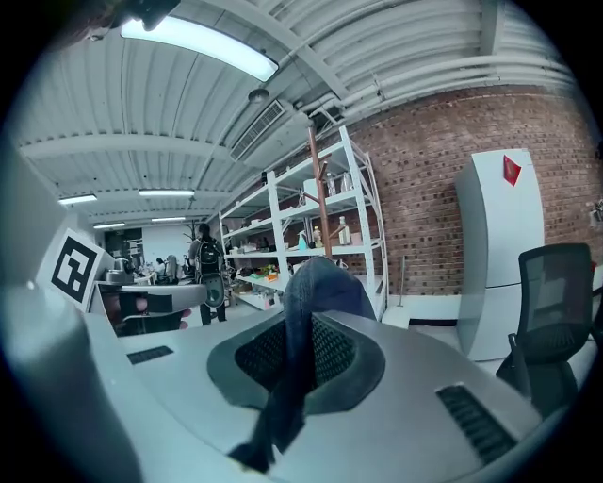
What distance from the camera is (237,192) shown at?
137.02 inches

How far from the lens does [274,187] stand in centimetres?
158.0

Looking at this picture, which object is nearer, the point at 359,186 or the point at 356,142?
the point at 359,186

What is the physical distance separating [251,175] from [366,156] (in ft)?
9.310

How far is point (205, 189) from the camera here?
3.435 meters

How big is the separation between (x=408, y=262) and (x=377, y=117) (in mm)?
1714

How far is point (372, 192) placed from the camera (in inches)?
55.22

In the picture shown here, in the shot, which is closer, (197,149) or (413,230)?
(413,230)

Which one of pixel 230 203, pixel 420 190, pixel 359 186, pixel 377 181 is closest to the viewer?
pixel 359 186

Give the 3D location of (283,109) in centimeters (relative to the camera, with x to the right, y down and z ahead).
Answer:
(-20.8, -142.0, 124.4)

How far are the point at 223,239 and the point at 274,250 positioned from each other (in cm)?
179.9

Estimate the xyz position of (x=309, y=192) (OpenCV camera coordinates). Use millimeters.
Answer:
(71, -440, 1322)

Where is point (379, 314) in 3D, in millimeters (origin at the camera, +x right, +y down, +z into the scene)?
(657, 645, 1044)

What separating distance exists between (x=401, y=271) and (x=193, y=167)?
3.840m

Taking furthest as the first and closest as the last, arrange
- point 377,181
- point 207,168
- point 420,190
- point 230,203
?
point 230,203 → point 207,168 → point 377,181 → point 420,190

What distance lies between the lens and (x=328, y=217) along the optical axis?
186.4 centimetres

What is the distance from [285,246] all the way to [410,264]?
4.790 ft

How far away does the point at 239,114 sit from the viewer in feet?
4.708

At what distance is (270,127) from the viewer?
5.178 ft

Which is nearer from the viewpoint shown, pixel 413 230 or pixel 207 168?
pixel 413 230

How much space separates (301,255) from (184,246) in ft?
19.087

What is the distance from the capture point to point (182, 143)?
147.4 centimetres

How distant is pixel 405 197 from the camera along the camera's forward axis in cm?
125.5
